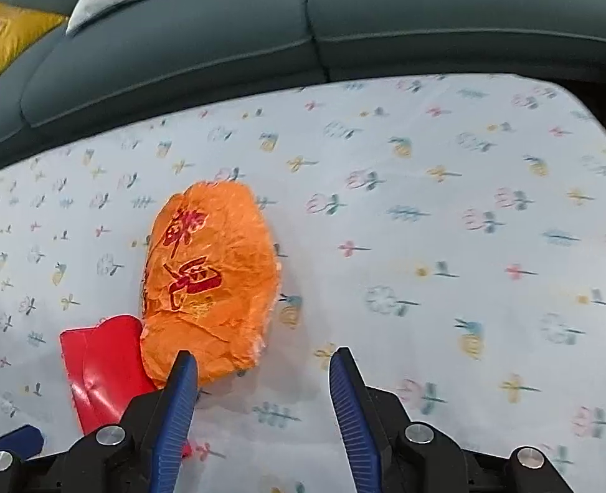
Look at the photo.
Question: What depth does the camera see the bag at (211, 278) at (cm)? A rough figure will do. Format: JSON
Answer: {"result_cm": 20}

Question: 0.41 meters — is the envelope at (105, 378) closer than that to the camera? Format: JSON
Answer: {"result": true}

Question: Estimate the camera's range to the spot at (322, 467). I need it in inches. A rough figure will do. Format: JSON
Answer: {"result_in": 6}

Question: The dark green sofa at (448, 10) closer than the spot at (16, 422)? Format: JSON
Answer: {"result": false}

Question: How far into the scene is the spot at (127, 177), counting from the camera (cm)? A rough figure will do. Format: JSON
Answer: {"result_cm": 30}

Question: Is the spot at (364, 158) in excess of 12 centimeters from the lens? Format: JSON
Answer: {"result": true}

